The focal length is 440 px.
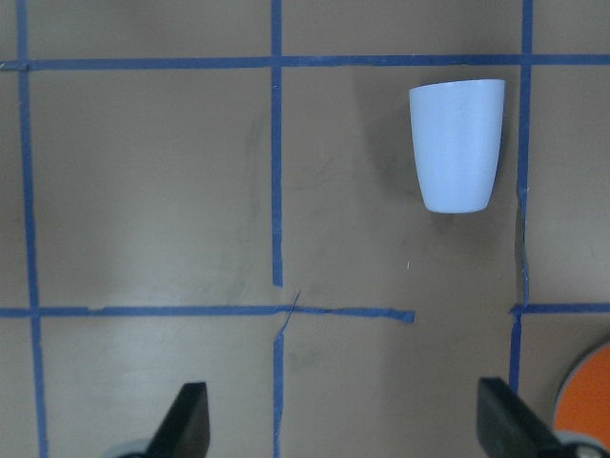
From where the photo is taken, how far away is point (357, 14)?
0.415m

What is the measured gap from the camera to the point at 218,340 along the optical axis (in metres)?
0.446

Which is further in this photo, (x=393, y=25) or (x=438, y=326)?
(x=438, y=326)

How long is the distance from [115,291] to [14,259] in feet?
0.345

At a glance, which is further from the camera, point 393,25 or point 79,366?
point 79,366

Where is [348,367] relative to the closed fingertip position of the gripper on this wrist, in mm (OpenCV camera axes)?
(30, 81, 288)

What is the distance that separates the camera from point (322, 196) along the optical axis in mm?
432

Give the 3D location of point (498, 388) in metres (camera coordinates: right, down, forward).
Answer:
(0.058, 0.048, 0.134)

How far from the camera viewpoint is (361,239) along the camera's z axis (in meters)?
0.436

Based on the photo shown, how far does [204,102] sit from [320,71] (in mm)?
115

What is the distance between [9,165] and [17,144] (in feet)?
0.073

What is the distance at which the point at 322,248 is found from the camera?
437 millimetres

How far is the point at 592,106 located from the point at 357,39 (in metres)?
0.233

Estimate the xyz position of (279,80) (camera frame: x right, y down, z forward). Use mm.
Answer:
(-25, -143, 421)

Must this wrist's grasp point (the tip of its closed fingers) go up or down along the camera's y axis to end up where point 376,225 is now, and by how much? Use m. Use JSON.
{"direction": "up", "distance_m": 0.063}

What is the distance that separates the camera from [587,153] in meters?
0.426

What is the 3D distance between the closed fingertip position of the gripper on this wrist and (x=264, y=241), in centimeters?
28.5

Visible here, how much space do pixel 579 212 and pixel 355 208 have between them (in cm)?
21.8

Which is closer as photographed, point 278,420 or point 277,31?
point 277,31

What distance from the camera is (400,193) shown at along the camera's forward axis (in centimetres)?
43.2

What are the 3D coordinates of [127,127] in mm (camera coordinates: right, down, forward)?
(-172, -99, 426)

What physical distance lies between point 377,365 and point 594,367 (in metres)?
0.210

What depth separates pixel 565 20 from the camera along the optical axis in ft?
1.359

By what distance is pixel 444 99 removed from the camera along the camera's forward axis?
35.7 cm

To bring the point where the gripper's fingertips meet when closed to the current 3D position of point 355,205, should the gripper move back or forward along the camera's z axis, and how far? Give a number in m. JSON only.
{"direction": "forward", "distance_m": 0.272}
